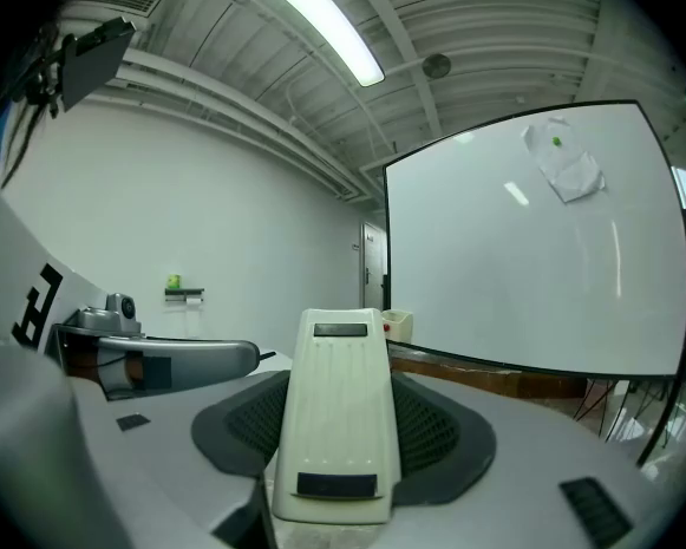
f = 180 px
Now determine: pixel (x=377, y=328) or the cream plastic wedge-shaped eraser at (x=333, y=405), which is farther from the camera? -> Pixel (x=377, y=328) is more distant.
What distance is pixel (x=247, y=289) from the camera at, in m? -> Looks like 1.61 metres.
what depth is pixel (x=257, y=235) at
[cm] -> Pixel (x=257, y=235) sits about 173 centimetres away.
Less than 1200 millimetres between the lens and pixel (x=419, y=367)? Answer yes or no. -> no
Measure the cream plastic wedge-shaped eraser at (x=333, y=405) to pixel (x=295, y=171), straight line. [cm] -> About 261 centimetres, straight-line.
